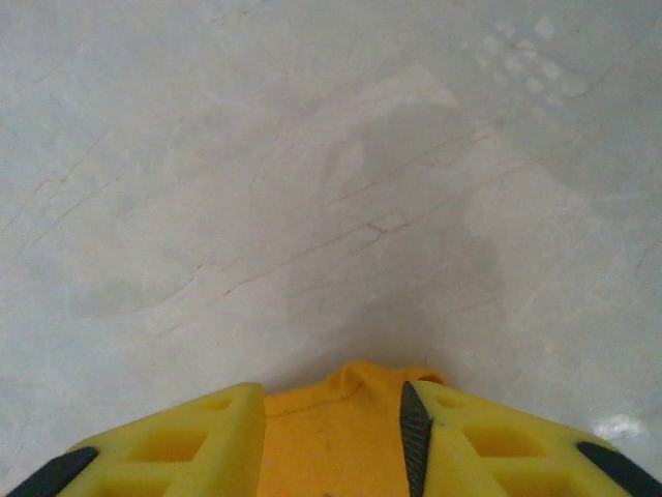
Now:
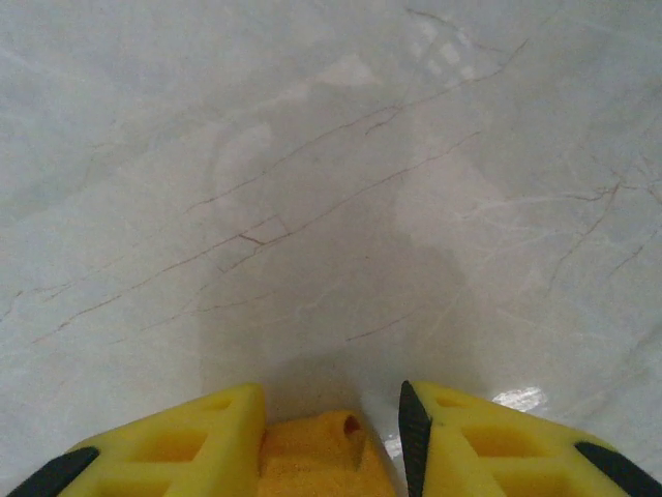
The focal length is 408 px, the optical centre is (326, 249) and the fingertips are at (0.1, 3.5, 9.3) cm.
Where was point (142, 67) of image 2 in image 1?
[302, 97]
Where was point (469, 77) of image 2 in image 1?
[560, 96]
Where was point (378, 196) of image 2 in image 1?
[480, 195]
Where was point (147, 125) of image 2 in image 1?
[301, 139]
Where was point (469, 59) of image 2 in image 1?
[561, 82]
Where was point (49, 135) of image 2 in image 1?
[231, 149]
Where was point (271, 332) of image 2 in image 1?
[387, 303]
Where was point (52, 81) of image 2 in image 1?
[237, 110]
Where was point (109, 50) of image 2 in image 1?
[279, 85]
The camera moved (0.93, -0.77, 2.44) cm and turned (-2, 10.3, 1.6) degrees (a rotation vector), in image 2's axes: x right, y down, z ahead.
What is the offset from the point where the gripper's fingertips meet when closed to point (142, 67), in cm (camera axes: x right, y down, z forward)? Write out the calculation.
In image 1: (302, 97)
Lens distortion: small
Without the rotation = (302, 97) rotated by (2, -10.3, -1.6) degrees = (221, 78)
Disparity in x = 221 - 142 = 79 px
Pixels from centre = 221 - 326 = -105 px
Depth = (focal length * move right - pixels from centre * move ahead) / disparity = (408 * 0.93 - (-105) * 2.44) / 79 = (379.44 - (-256.2)) / 79 = 635.64 / 79 = 8.0 cm
Right of the camera = (x - centre x) * depth / focal length = (142 - 326) * 8.0 / 408 = -3.6 cm
Down from the camera = (y - centre y) * depth / focal length = (67 - 249) * 8.0 / 408 = -3.6 cm
From the fingertips = (right, down, depth) - fingertips = (-3.6, -3.6, 8.0) - (0.1, 3.5, 9.3) = (-3.7, -7.1, -1.3) cm
Would closing now pinch that exact spot? no
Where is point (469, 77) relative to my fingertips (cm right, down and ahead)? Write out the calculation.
In image 1: (560, 96)
Lens distortion: small
Without the rotation = (560, 96) rotated by (2, -10.3, -1.6) degrees = (469, 87)
Disparity in y = 87 - 77 = 10 px
Pixels from centre = 87 - 249 = -162 px
Depth = (focal length * move down - pixels from centre * move ahead) / disparity = (408 * (-0.77) - (-162) * 2.44) / 10 = (-314.16 - (-395.28)) / 10 = 81.12 / 10 = 8.1 cm
Right of the camera = (x - centre x) * depth / focal length = (469 - 326) * 8.1 / 408 = 2.8 cm
Down from the camera = (y - centre y) * depth / focal length = (77 - 249) * 8.1 / 408 = -3.4 cm
From the fingertips = (right, down, depth) - fingertips = (2.8, -3.4, 8.1) - (0.1, 3.5, 9.3) = (2.7, -6.9, -1.2) cm
Would closing now pinch that exact spot? no
